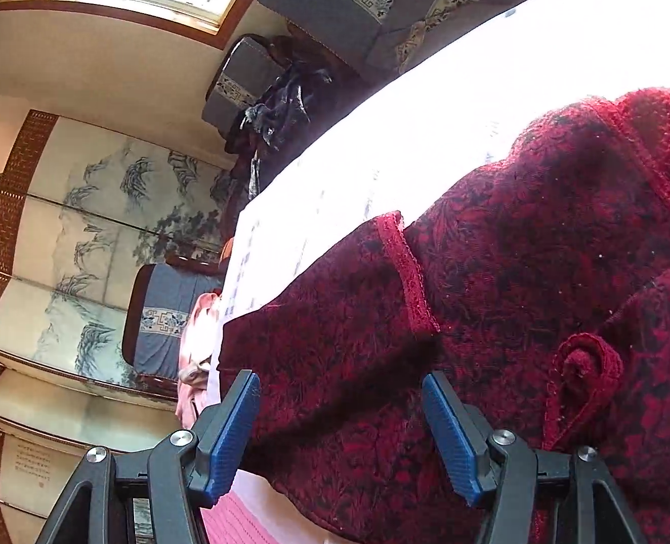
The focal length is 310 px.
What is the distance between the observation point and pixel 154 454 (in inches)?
2.44

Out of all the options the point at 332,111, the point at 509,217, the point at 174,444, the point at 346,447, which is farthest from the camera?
the point at 332,111

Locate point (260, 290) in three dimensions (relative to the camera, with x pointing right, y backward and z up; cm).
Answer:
(-9.1, -37.5, -2.3)

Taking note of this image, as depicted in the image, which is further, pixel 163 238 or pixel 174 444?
pixel 163 238

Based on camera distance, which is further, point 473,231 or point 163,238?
point 163,238

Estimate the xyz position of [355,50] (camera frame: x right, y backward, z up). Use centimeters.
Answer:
(6.6, -88.1, 76.7)

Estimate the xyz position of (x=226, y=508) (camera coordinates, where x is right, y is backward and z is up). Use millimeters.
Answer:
(-146, -305, -306)

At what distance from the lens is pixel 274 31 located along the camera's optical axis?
3.179 ft

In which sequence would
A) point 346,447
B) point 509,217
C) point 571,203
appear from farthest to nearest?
1. point 346,447
2. point 509,217
3. point 571,203

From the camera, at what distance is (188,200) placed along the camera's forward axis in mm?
1663

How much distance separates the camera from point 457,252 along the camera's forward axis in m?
0.135

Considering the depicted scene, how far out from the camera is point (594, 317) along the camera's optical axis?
7.8 centimetres

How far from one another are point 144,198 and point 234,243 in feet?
4.498

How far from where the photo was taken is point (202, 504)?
5.6 centimetres

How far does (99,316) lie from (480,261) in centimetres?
189.8

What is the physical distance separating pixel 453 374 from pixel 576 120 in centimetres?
12.4

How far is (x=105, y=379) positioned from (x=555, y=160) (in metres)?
1.778

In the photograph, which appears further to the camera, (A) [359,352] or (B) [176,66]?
(B) [176,66]

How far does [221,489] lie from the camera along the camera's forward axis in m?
0.063

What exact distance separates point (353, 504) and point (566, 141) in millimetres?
200

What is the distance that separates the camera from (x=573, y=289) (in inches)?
3.46

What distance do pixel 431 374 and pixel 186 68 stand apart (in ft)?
5.357

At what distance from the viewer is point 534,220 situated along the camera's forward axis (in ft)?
0.344
